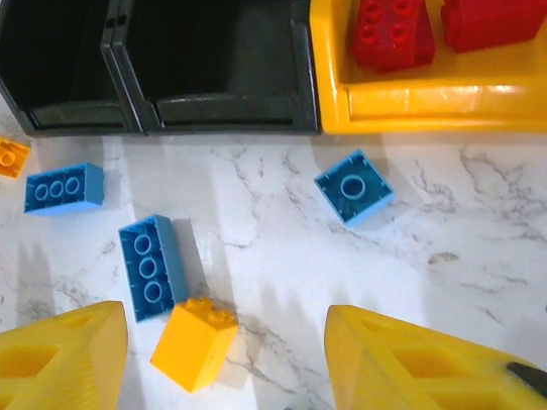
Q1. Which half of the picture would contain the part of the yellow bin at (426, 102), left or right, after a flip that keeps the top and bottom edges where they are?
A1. left

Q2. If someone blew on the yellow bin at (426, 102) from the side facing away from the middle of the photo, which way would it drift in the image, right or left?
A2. left

